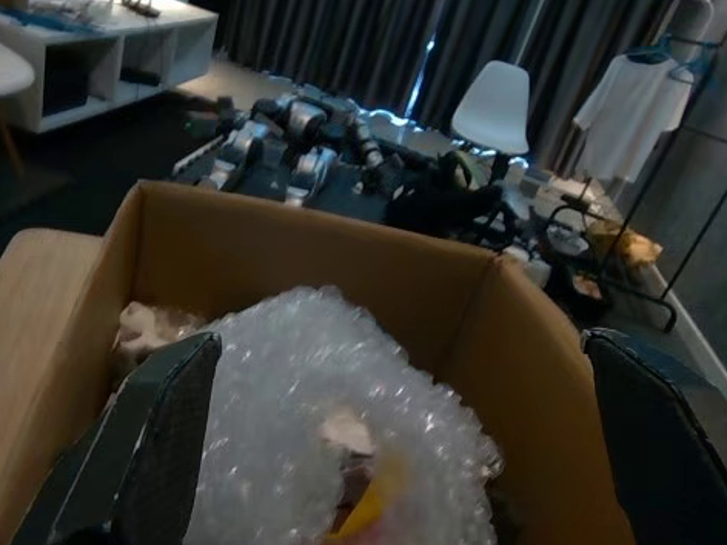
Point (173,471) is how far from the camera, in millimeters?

~83 millimeters

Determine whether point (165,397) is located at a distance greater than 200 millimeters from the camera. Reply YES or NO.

NO

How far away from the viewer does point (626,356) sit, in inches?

~3.7 inches

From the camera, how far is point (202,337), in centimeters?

~10.2 centimeters

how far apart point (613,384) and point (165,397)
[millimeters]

~66 millimeters

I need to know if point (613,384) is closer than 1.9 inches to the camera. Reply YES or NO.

NO

